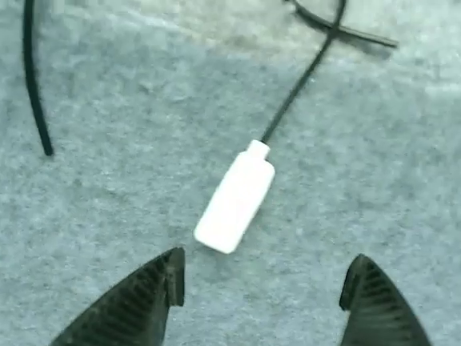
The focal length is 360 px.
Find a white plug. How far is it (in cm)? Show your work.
Position in the image: (239, 195)
Edges: (210, 248), (266, 146)
Apparent size = √((266 − 210)² + (248 − 146)²) = 116 px
Actual size ≈ 5.9 cm
Depth = focal length × actual size / apparent size = 360 × 5.9 / 116 = 18.3 cm
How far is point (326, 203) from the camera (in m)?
0.20
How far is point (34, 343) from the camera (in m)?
0.23
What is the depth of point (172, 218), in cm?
20.5
